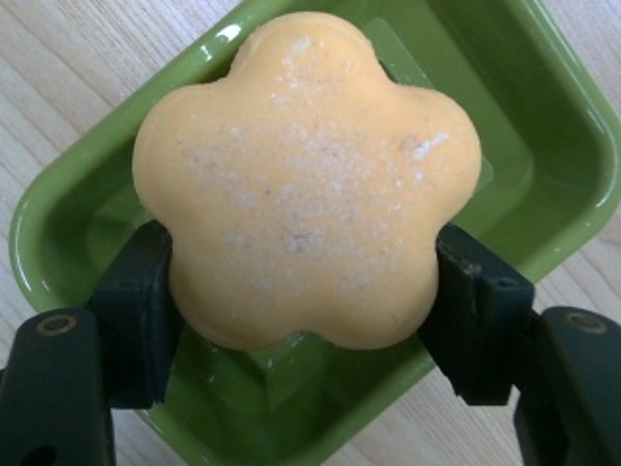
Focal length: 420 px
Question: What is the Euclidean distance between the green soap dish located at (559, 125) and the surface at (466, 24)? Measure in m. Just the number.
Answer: 0.031

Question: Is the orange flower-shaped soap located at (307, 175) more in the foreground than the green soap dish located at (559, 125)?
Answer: yes

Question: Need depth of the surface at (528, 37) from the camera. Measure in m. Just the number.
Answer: 0.093

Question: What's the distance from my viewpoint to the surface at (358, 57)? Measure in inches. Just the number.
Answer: 2.7

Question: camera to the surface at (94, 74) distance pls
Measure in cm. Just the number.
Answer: 11.3

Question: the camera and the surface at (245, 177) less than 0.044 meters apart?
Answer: no

